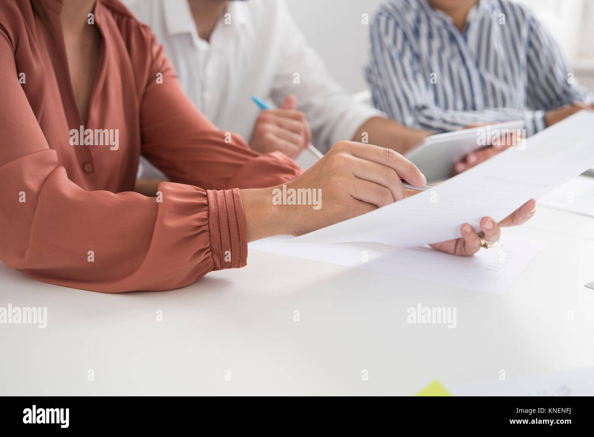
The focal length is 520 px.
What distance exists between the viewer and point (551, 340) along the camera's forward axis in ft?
1.72

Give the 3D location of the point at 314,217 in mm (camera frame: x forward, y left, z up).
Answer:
(643, -21, 1)

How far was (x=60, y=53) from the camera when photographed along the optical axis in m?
0.79

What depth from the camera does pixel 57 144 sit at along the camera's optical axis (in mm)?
777

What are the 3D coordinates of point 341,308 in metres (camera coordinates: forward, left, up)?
(0.59, -0.05, -0.10)

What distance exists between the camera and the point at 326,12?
2297 millimetres

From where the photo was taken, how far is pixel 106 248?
60cm

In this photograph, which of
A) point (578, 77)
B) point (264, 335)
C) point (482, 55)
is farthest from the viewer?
point (578, 77)

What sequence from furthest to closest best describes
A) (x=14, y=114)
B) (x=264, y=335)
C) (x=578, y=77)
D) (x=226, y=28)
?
(x=578, y=77) → (x=226, y=28) → (x=14, y=114) → (x=264, y=335)

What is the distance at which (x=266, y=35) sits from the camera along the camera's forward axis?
170 centimetres

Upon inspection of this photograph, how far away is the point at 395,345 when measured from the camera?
514 millimetres

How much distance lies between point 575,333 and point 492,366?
12 cm

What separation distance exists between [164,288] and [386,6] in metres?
1.60

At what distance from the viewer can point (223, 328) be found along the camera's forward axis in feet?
1.78

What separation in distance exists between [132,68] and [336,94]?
2.90ft

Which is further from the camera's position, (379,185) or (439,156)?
(439,156)

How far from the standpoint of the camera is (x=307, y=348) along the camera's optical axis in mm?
506

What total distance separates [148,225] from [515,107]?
1.65 meters

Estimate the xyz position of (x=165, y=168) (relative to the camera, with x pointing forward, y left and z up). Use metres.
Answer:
(1.03, 0.26, 0.10)

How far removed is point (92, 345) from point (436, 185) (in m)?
0.39

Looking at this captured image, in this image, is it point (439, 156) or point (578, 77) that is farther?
point (578, 77)

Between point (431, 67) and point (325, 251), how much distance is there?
1314mm

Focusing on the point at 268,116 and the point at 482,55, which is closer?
the point at 268,116
